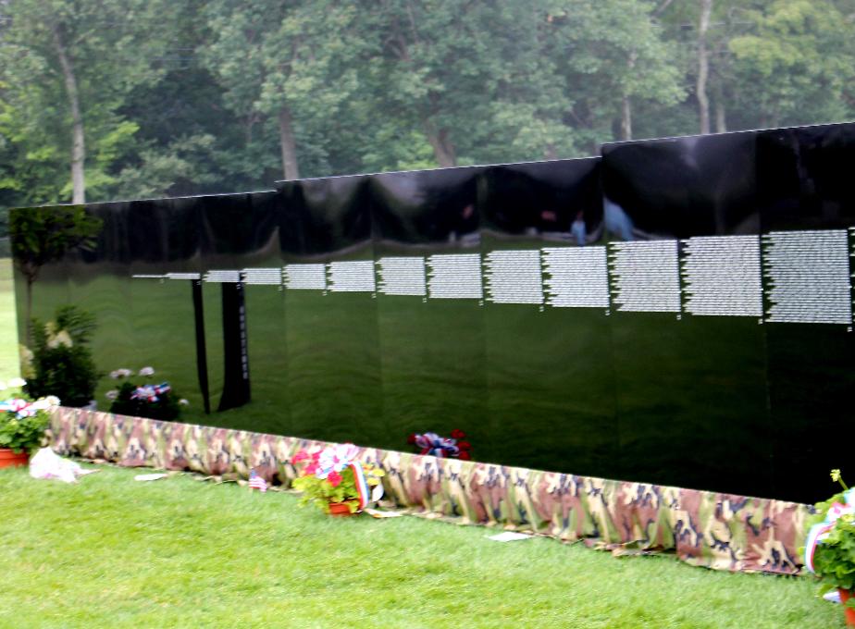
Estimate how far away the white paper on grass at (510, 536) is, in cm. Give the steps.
Edge pixels: (489, 539), (528, 534)
Actual size ~ 24.6 cm
Size in pixels = sqrt((528 - 489)**2 + (539 - 534)**2) = 39 px
Focal length ~ 1220 px
Depth = focal length * actual size / size in pixels = 1220 * 24.6 / 39 = 769.5 cm
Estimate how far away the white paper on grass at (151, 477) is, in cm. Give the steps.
Edge pixels: (133, 478), (168, 476)
Actual size ~ 29.0 cm
Size in pixels = sqrt((168 - 133)**2 + (478 - 476)**2) = 35 px
Depth = focal length * actual size / size in pixels = 1220 * 29.0 / 35 = 1010.9 cm
